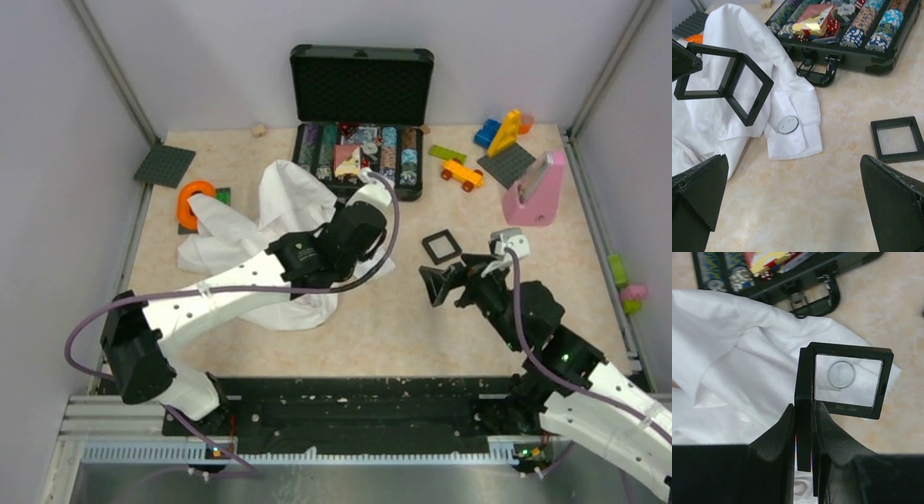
How far does the camera sit from the surface at (x=847, y=420)?
about 34.8 cm

How far does the camera sit from the white shirt @ (x=737, y=357)?
about 36.1 cm

How far does the camera sit from the surface at (x=767, y=466)?
about 4.5 cm

